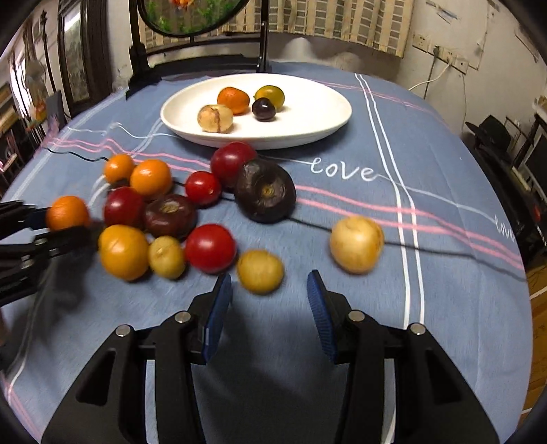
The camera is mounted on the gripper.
Query: Which is nearer to us in this shot, point x=351, y=52 or point x=219, y=233?
Result: point x=219, y=233
Query: Does the small yellow fruit at x=260, y=272 lie beyond 7 centimetres of the camera?
Result: yes
Query: Quick one: depth of point x=372, y=68? Round it. Don't use digits.
Result: seventy-six centimetres
Query: what is distance between the small yellow fruit at x=260, y=272 and the larger pale yellow fruit at x=356, y=243
Round it. Don't use digits.
Result: six centimetres
Query: Point x=213, y=265 — depth? Round it. Don't use digits.
Result: twelve centimetres
Query: From where the camera sits, does point x=436, y=107 lie nearer than point x=228, y=294?
Result: no
